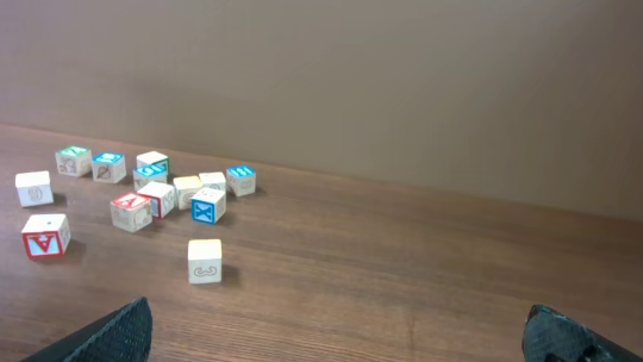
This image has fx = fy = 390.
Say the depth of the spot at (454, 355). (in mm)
approximately 328 millimetres
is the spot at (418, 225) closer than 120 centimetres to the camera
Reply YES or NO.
YES
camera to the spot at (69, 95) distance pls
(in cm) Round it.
approximately 64 centimetres
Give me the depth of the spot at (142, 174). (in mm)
approximately 500 millimetres
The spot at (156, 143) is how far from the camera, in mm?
approximately 657 millimetres
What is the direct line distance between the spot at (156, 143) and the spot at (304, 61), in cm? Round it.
approximately 29 centimetres
